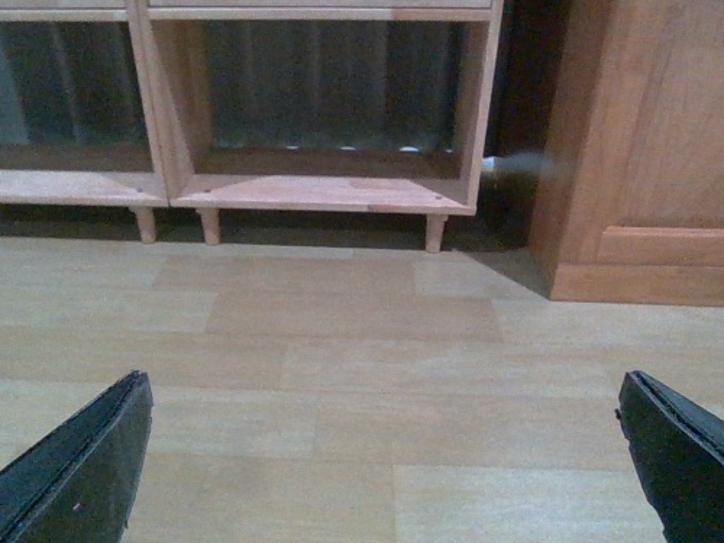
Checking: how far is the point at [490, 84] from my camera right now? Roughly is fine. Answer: The point at [490, 84] sits about 975 mm away.
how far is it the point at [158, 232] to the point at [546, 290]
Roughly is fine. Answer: About 784 mm.
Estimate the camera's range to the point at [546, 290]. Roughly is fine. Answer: Looks like 1080 mm.
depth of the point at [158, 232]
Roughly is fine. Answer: Around 1191 mm.
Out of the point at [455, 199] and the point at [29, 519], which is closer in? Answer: The point at [29, 519].
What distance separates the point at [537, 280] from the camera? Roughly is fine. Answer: It's about 1106 mm away.
